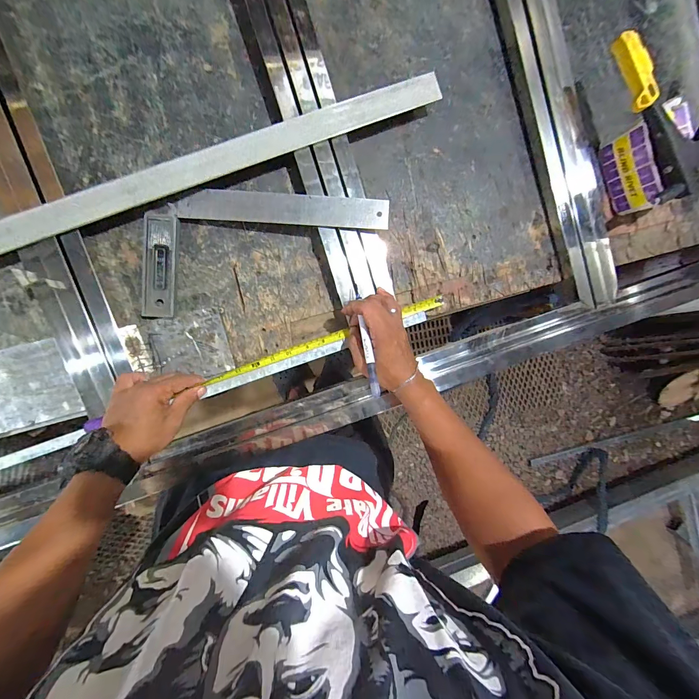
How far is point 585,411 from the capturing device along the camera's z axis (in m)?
1.51

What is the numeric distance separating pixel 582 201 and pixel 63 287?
0.80 meters

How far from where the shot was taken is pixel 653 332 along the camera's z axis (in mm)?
1269

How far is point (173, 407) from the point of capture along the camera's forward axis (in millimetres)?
417

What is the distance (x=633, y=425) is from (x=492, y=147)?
1623 mm

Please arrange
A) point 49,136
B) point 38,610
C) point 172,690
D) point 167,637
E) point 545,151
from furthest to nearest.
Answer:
1. point 545,151
2. point 49,136
3. point 38,610
4. point 167,637
5. point 172,690

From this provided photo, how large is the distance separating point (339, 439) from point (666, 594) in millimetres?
2118

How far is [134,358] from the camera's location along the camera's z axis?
1.584 ft

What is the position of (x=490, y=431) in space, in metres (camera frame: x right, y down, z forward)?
(0.616, 0.359, 1.451)

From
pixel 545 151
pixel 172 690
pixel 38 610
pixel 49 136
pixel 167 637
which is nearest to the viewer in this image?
pixel 172 690

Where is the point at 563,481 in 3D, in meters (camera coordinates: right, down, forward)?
(0.967, 0.594, 1.497)

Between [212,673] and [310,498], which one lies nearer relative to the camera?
[212,673]

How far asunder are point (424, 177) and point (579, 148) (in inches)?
10.84

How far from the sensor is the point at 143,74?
472mm

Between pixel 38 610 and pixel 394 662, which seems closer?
pixel 394 662

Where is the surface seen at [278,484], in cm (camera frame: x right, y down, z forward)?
(-7.8, 14.9, 36.5)

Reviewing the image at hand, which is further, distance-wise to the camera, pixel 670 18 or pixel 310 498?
pixel 670 18

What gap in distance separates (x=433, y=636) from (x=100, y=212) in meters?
0.58

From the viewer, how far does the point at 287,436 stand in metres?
0.53

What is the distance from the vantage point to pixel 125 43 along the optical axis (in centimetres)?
46.7

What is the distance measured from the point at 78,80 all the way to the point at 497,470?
29.66 inches

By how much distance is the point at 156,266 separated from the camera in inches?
18.81

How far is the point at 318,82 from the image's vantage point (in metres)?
0.47
